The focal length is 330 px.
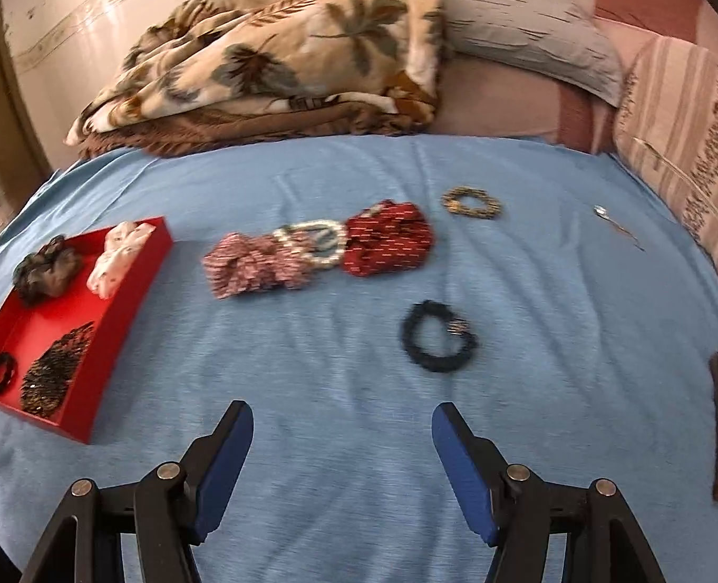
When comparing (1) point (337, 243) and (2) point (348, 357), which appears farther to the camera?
(1) point (337, 243)

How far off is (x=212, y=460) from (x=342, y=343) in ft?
0.51

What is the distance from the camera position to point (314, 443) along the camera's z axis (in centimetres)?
17.3

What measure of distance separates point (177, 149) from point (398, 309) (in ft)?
1.79

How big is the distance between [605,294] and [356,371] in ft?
0.80

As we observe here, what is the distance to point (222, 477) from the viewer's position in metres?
0.07

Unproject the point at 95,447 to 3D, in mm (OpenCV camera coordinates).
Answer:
(-192, 109, 157)

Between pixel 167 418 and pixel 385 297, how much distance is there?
18.5 cm

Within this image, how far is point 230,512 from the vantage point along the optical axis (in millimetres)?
140

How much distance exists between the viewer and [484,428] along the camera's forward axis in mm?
174

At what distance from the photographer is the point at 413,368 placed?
208mm

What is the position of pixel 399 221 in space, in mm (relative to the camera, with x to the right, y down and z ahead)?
(36, -62, 281)

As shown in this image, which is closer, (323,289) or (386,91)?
(323,289)

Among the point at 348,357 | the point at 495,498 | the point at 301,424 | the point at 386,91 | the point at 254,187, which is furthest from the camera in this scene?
the point at 386,91

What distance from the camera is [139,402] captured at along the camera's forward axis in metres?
0.19

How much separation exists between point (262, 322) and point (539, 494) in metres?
0.22

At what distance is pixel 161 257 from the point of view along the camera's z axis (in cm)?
29.2

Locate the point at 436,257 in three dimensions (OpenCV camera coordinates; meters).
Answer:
(0.068, -0.031, 0.281)

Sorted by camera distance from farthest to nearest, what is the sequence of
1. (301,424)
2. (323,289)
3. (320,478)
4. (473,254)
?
(473,254) > (323,289) > (301,424) > (320,478)

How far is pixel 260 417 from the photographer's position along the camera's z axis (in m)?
0.18

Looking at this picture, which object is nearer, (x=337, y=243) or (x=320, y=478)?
(x=320, y=478)

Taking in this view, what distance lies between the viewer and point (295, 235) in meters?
0.28

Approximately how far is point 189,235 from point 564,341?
0.38 meters
